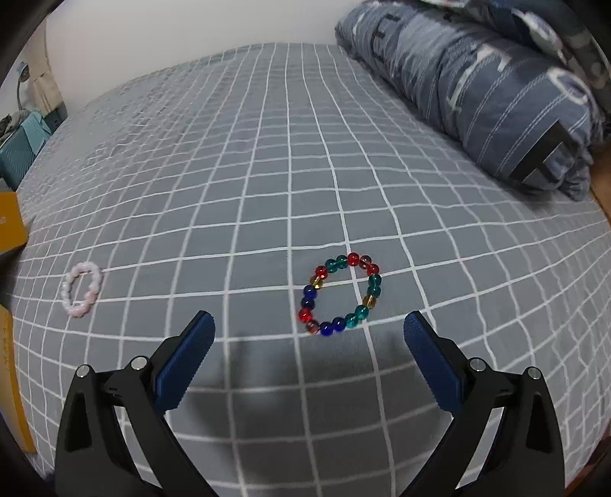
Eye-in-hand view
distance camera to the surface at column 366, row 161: 0.280 m.
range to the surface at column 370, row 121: 0.368 m.
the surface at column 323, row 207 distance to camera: 0.227 m.
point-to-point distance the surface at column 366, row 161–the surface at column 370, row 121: 0.151 m.
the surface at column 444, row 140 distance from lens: 0.351 m.
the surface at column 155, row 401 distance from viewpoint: 0.049 m.
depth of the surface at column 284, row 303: 0.167 m.
